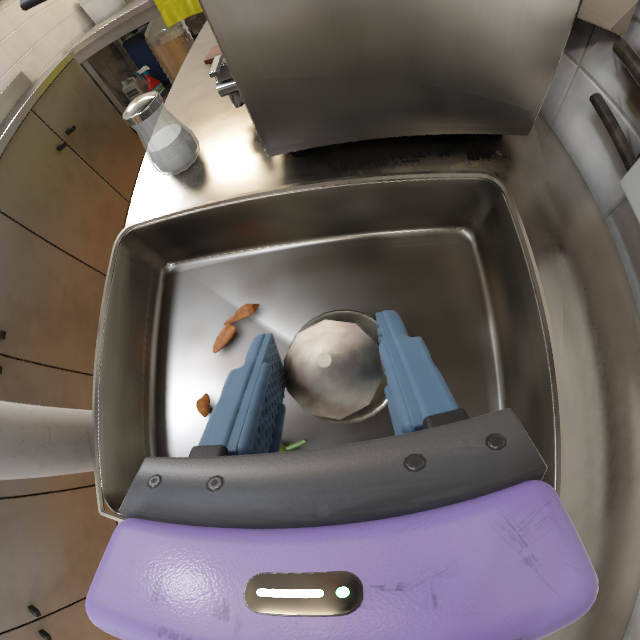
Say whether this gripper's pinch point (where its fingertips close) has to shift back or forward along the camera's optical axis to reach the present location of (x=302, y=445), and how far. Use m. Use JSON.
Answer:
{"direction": "forward", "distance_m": 0.085}

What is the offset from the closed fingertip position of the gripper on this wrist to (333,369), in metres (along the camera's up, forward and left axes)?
(-0.006, -0.030, -0.001)

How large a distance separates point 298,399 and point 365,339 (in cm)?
4.3

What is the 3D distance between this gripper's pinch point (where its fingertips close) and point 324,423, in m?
0.112

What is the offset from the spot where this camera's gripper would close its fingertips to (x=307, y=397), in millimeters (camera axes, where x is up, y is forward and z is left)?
(-22, -14, 10)

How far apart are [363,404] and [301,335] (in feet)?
0.147

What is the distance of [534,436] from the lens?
171 mm

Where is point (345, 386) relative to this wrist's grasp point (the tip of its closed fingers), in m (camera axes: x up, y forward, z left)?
(-0.015, -0.022, -0.007)

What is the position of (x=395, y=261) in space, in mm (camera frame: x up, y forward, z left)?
(52, 267, -67)

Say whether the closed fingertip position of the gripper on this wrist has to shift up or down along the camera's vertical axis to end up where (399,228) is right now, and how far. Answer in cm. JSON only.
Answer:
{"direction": "up", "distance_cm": 9.7}

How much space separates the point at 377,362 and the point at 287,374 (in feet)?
0.143

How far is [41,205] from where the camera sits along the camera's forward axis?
0.720 m

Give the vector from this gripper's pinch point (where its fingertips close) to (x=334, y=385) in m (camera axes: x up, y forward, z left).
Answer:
(-0.014, -0.024, -0.002)

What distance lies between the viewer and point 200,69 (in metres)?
0.445

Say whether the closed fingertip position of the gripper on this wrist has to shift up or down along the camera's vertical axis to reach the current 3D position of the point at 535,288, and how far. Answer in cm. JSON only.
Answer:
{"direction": "up", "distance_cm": 3.5}

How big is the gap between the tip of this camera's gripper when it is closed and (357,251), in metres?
0.147

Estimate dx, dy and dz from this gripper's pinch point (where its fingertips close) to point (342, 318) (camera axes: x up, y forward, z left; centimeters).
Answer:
(1.4, 7.2, -1.2)

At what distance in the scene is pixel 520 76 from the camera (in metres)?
0.186

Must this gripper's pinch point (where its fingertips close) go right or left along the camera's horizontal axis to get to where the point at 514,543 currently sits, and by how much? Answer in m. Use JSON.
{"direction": "right", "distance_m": 0.026}

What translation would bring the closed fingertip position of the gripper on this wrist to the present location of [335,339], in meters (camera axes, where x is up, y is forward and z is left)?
(0.005, -0.017, -0.002)
